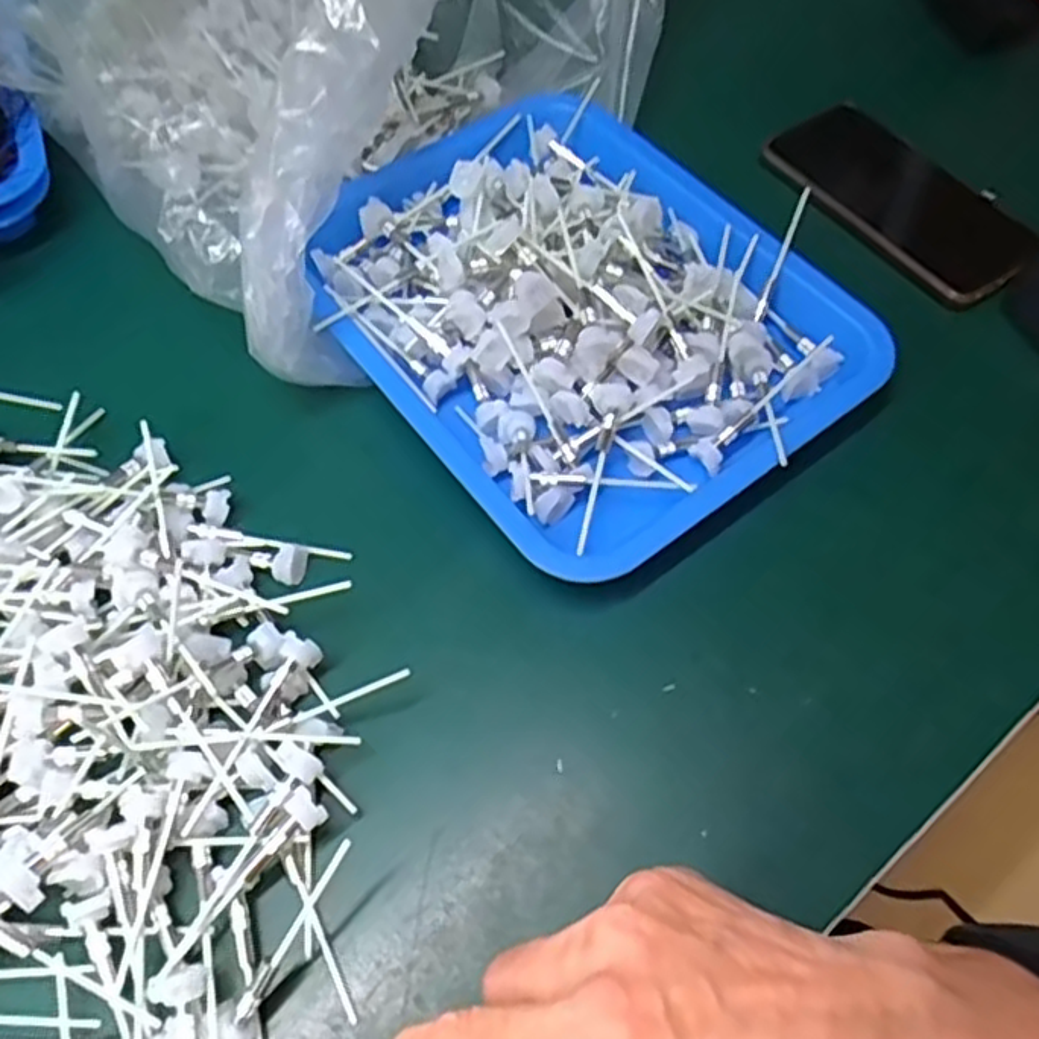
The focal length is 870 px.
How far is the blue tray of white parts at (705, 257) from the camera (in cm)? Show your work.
Edges: (436, 141), (744, 492)
Real size ~ 24.3 cm
Size in pixels = sqrt((744 - 436)**2 + (492 - 141)**2) = 467 px
Depth = focal length * real size / size in pixels = 870 * 24.3 / 467 = 45.3 cm
